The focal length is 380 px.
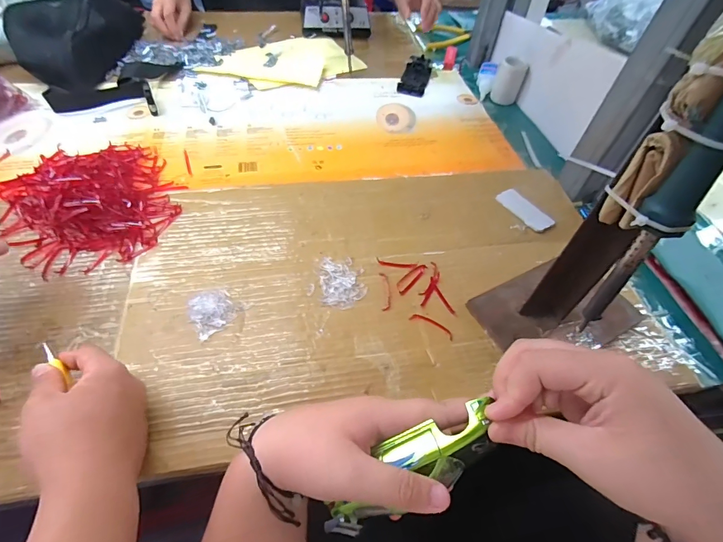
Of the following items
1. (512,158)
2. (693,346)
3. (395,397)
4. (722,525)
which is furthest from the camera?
(512,158)

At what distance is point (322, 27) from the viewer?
0.740 metres

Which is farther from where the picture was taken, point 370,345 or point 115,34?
point 115,34

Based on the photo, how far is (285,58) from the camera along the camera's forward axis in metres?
0.684

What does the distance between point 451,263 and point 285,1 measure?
1008 millimetres

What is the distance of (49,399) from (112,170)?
30.4 cm

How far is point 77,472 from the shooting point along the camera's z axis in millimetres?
214

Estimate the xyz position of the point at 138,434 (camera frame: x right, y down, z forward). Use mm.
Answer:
(-157, 115, 264)

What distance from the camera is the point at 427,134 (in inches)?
22.60

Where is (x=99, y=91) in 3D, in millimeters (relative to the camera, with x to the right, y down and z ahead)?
(-412, -281, 590)

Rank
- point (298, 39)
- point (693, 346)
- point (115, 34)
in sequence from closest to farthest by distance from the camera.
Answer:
point (693, 346) < point (115, 34) < point (298, 39)

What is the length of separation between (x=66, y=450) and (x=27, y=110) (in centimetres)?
56.0

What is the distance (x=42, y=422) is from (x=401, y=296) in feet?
0.961

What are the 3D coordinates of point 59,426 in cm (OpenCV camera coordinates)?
(-18.6, 9.6, 23.2)

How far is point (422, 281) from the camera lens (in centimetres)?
39.9

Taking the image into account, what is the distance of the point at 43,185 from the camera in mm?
427

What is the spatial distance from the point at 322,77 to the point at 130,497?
2.076ft

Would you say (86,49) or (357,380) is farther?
(86,49)

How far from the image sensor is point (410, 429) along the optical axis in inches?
9.71

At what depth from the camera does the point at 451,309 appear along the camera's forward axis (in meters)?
0.385

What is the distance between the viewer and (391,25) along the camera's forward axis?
2.797ft

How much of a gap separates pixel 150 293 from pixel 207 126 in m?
0.290

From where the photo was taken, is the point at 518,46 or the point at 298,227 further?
the point at 518,46
